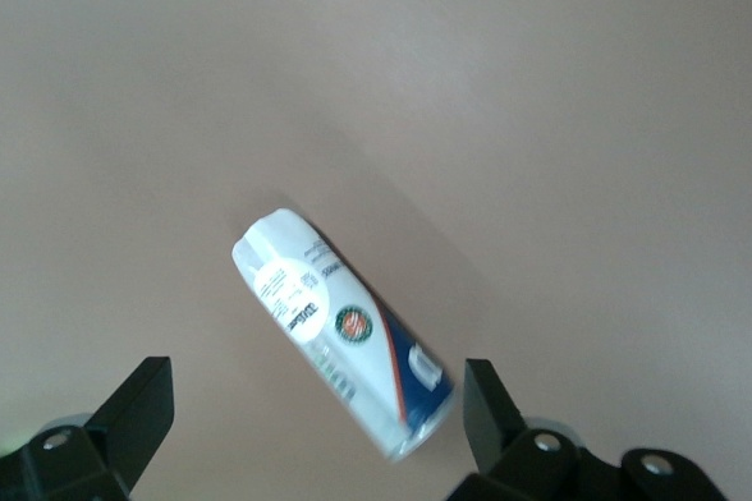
In the wrist camera image, what side-to-side and up-down translation aligns the tool tip with the can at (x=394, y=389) (cm)?

4.3 to the right and 9.3 down

How far ahead of the fingertips, along the gripper's axis, is the can (cm)?

19.0

